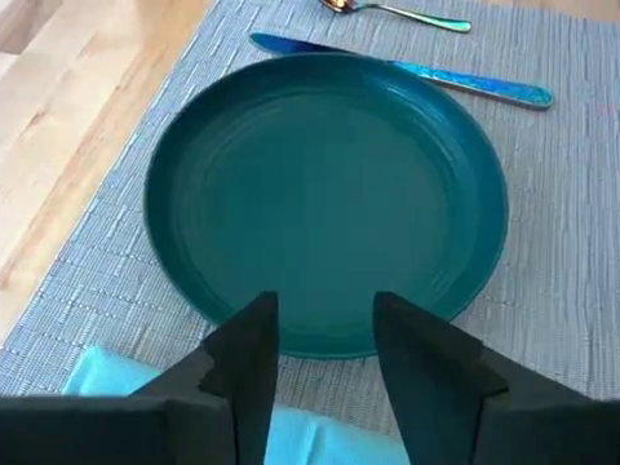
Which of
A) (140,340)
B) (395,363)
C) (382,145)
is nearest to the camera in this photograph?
(395,363)

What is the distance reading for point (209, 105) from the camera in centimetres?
27.4

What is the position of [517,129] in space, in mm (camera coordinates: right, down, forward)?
(150, -75, 311)

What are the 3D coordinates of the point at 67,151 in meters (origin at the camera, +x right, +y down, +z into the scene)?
(-0.172, -0.057, 0.287)

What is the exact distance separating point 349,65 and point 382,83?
0.027 metres

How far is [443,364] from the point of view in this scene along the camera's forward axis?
69 mm

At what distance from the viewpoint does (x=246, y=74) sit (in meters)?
0.284

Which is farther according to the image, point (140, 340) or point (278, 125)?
point (278, 125)

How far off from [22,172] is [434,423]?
30.9cm

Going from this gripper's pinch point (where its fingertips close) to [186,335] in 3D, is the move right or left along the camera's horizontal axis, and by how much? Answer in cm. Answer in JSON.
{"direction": "left", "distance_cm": 7.3}

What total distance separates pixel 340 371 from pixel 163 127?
20.9cm

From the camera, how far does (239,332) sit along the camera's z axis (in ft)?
0.258

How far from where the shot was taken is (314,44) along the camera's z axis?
0.343 m

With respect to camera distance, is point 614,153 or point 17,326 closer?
point 17,326

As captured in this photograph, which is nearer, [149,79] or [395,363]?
[395,363]

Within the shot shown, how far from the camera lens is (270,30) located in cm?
35.5

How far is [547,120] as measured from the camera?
0.316m

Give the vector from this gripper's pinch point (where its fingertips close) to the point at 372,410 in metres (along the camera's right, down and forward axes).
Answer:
(0.027, 0.071, 0.104)

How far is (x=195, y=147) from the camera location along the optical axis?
26.7cm

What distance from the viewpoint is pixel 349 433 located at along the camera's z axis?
7.57 inches

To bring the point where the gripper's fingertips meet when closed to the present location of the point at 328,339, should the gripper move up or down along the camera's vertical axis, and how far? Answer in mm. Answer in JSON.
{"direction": "down", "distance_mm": 36}

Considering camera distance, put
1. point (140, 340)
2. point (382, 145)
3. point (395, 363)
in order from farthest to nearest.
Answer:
1. point (382, 145)
2. point (140, 340)
3. point (395, 363)

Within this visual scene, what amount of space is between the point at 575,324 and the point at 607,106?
0.610 ft

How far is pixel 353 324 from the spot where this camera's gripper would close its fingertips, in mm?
124

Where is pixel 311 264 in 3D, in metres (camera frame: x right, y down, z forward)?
(0.001, 0.019, 0.247)

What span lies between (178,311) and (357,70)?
7.92 inches

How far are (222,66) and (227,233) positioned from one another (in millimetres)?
157
